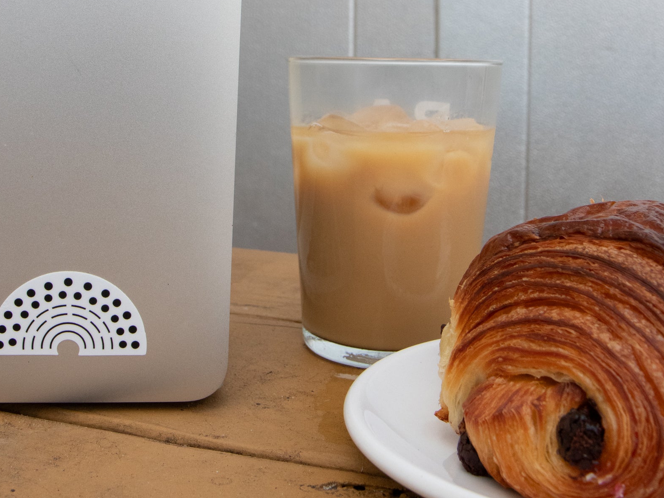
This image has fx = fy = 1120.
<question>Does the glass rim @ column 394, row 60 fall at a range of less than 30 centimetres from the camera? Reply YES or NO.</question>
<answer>NO.</answer>
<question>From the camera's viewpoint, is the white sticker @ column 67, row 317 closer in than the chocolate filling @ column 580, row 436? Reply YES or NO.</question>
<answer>NO.</answer>
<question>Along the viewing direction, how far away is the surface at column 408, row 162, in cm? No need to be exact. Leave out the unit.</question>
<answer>43</answer>
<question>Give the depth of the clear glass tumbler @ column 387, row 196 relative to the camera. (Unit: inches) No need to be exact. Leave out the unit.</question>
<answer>17</answer>
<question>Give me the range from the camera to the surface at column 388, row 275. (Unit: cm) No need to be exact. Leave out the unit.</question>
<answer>43</answer>
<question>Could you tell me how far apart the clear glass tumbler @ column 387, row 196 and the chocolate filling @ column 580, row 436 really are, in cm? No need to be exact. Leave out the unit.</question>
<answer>15</answer>
